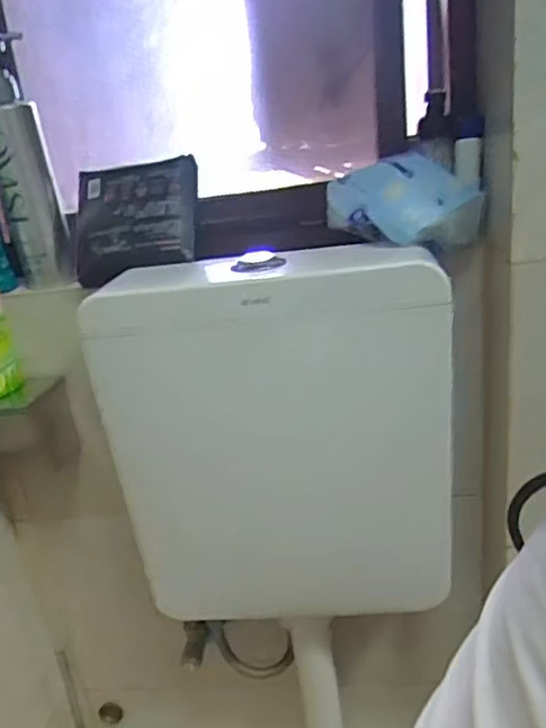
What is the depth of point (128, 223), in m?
0.73
